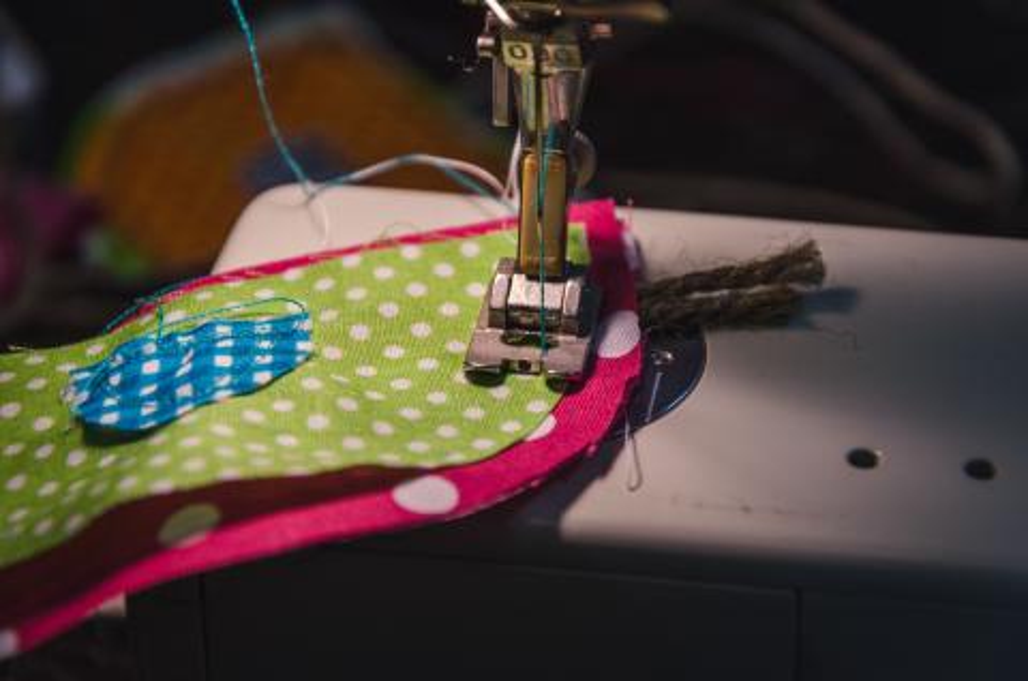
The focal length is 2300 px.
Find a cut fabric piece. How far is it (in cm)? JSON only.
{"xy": [187, 369], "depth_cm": 36.5}
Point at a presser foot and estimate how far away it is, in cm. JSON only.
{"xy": [534, 326], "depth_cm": 37.6}
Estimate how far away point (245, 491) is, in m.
0.339
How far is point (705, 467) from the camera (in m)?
0.352
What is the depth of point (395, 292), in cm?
38.8
